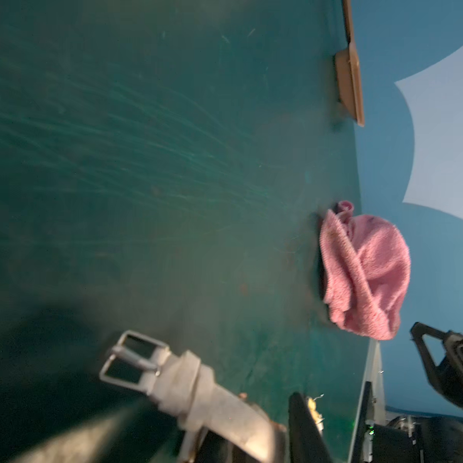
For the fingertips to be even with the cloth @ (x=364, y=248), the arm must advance 7.6 inches.
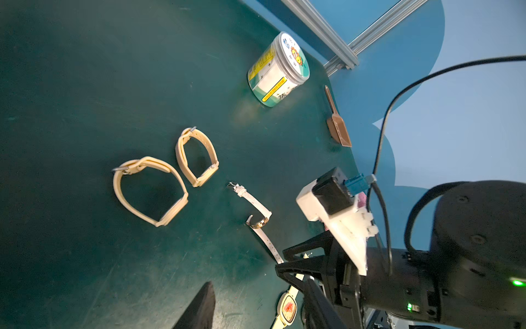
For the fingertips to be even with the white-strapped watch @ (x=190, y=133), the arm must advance 6.2 inches.
